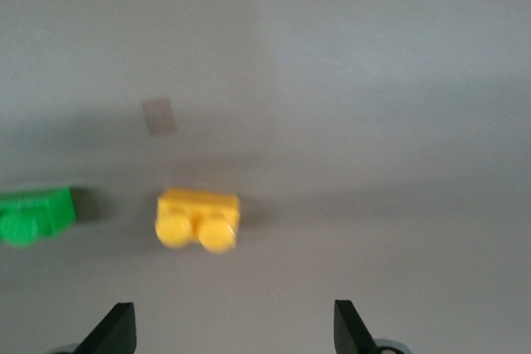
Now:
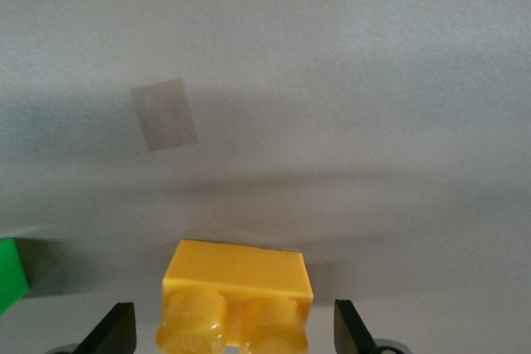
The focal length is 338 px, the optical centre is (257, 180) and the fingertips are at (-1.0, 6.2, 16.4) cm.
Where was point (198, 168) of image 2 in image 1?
[178, 146]
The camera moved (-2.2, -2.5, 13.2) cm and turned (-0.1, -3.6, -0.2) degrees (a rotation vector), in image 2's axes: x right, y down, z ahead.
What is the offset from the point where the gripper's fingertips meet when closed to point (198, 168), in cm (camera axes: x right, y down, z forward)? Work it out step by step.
Same point in image 1: (178, 146)
Lens distortion: small, but there's too little parallax to triangulate reliably
Estimated depth ≈ 16.3 cm
Right of the camera = (x − centre x) × depth / focal length = (198 − 257) × 16.3 / 338 = -2.8 cm
Down from the camera = (y − centre y) × depth / focal length = (168 − 180) × 16.3 / 338 = -0.6 cm
Offset = (right, down, depth) − fingertips = (-2.8, -0.6, 16.3) − (-1.0, 6.2, 16.4) = (-1.8, -6.8, -0.1) cm
Between the fingers? no
